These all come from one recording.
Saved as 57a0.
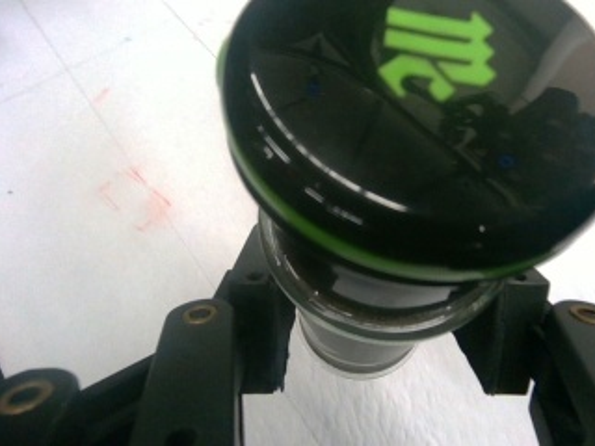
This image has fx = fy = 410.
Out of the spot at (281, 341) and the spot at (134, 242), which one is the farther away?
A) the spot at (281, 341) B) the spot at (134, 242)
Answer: B) the spot at (134, 242)
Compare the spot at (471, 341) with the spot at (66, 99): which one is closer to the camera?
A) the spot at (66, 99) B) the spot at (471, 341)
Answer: B) the spot at (471, 341)
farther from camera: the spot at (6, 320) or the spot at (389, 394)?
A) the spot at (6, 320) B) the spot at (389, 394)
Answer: A) the spot at (6, 320)
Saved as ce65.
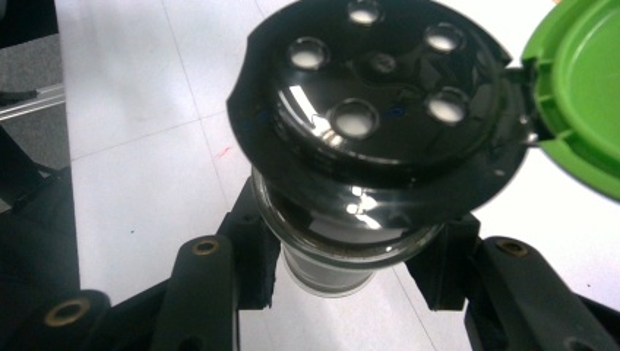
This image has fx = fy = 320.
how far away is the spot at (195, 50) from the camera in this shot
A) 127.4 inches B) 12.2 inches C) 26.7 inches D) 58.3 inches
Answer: B) 12.2 inches
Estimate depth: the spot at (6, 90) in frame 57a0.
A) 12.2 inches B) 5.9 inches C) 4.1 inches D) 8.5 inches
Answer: A) 12.2 inches
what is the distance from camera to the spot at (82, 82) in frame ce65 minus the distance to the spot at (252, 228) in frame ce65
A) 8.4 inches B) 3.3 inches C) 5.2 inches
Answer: A) 8.4 inches
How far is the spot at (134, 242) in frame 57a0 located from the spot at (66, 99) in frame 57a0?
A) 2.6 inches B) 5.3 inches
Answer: B) 5.3 inches
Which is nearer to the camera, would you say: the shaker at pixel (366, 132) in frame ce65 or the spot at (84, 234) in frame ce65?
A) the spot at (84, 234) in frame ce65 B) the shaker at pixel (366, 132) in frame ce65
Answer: B) the shaker at pixel (366, 132) in frame ce65
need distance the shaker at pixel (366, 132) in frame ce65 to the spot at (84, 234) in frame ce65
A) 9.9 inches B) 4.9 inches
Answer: A) 9.9 inches
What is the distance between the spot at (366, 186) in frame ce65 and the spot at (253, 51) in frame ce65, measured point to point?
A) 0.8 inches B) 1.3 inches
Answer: B) 1.3 inches
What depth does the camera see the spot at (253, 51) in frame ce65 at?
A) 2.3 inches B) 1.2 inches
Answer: A) 2.3 inches
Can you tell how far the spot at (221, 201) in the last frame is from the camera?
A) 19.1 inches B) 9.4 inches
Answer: B) 9.4 inches
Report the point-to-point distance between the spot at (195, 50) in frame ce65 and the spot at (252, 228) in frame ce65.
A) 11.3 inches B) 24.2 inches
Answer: A) 11.3 inches
